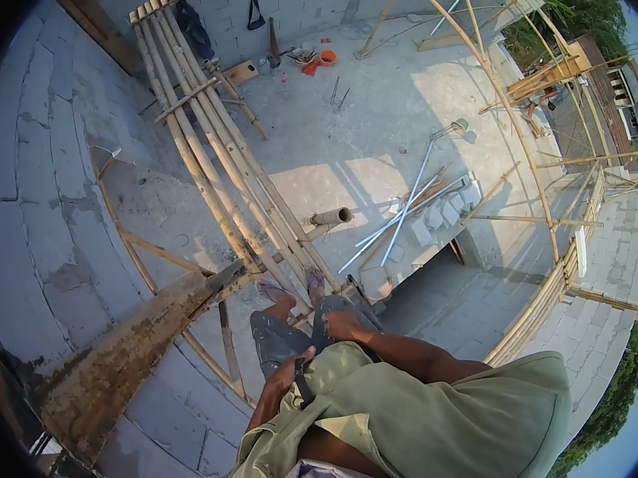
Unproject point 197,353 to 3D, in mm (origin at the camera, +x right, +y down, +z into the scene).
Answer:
(-487, 453, 812)

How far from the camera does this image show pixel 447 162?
10.184 feet

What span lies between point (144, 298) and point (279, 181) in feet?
7.913

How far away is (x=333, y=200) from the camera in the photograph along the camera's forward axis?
2.955 metres

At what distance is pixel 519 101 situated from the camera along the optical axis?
132.49 inches

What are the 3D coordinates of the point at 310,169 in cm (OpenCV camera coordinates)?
(-10.0, -80.2, 278.5)

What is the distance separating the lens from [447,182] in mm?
3045

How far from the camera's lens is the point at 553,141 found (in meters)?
3.393

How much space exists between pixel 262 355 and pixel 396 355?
1.345 ft

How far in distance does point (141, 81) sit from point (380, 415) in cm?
287.1

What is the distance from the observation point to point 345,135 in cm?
296.7

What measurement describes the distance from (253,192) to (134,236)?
0.681 m

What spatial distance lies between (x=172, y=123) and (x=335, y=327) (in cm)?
139.9

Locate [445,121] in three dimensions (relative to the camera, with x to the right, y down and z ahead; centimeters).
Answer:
(194.7, -185.1, 316.2)

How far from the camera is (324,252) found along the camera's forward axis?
296.5 centimetres

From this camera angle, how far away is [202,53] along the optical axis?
1721 millimetres

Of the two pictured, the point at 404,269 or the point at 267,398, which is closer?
the point at 267,398

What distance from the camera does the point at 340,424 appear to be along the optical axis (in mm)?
186

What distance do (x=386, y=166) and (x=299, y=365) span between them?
294.4 centimetres
